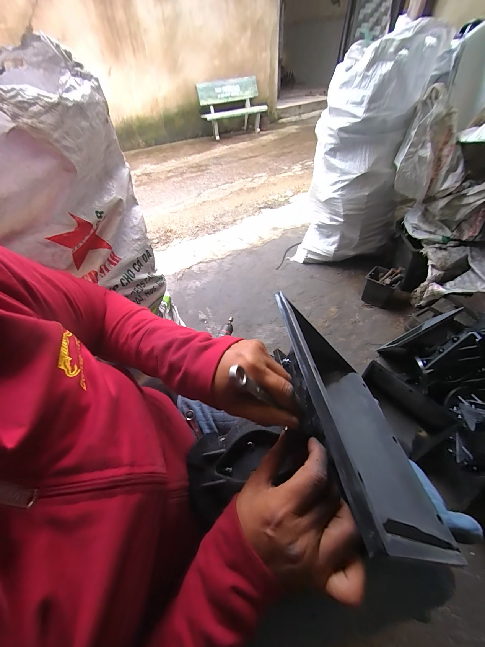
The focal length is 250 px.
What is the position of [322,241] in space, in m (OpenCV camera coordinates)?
(0.438, -0.446, 1.368)

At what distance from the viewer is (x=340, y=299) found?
1241 mm

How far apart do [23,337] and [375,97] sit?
1.308 m

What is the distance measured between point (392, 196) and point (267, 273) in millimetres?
715

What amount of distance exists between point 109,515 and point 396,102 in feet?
4.520

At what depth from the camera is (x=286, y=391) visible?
0.229 meters

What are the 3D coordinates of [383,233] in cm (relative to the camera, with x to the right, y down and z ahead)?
(73.0, -46.6, 130.0)

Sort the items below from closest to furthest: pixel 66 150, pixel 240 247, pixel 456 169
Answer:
pixel 66 150 < pixel 456 169 < pixel 240 247

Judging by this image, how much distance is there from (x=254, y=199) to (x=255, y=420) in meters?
2.701

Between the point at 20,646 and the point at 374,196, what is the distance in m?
1.438

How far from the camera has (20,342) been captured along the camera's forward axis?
0.169 meters

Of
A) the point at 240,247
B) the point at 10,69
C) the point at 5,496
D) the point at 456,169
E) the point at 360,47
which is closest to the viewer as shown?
the point at 5,496

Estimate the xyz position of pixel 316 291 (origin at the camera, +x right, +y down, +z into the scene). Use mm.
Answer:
(369, -160, 1256)

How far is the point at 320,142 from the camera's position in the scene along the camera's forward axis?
1.143 meters

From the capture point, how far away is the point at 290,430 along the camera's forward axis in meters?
0.278

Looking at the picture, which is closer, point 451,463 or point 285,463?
point 285,463

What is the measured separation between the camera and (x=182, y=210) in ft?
8.300

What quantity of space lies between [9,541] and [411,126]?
4.775ft

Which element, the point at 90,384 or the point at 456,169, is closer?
the point at 90,384

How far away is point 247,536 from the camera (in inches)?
7.94

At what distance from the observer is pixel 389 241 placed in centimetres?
138.4

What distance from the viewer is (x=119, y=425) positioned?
220 millimetres

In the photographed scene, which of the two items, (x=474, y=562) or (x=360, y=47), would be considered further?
(x=360, y=47)
